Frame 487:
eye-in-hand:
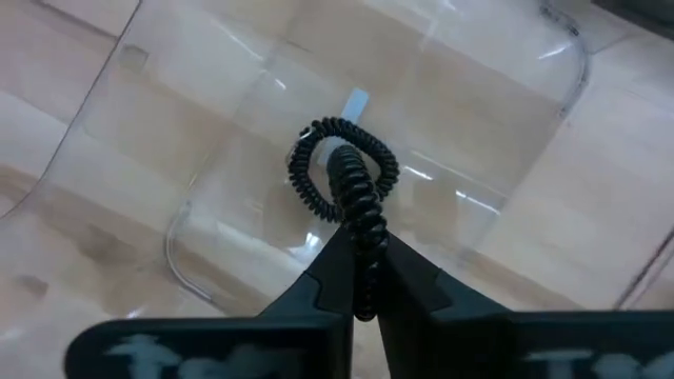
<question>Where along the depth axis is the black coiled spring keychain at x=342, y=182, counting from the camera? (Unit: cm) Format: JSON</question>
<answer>{"estimate_cm": 10.4}</answer>
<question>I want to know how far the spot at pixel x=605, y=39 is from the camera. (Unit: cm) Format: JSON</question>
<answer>{"estimate_cm": 17.3}</answer>
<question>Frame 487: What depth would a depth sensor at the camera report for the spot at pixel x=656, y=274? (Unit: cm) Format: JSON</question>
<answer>{"estimate_cm": 17.8}</answer>
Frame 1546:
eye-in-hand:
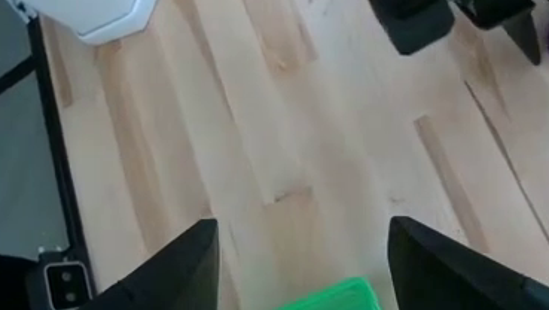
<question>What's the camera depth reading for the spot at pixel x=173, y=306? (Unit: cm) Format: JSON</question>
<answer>{"estimate_cm": 6.9}</answer>
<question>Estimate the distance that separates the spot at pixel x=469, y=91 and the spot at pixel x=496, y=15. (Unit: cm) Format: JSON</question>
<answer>{"estimate_cm": 8.0}</answer>
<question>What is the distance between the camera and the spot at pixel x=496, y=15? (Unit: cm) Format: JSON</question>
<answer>{"estimate_cm": 26.8}</answer>
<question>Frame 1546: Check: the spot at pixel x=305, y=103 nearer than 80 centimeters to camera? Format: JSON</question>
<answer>{"estimate": true}</answer>
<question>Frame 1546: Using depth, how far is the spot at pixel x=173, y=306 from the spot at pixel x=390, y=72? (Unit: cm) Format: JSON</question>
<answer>{"estimate_cm": 32.4}</answer>
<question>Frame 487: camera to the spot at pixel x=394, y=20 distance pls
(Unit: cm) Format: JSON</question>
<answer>{"estimate_cm": 17.9}</answer>
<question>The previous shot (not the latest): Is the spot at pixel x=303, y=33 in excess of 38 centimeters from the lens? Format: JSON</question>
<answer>{"estimate": false}</answer>
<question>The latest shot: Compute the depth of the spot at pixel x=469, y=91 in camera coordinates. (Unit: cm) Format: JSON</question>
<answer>{"estimate_cm": 34.0}</answer>
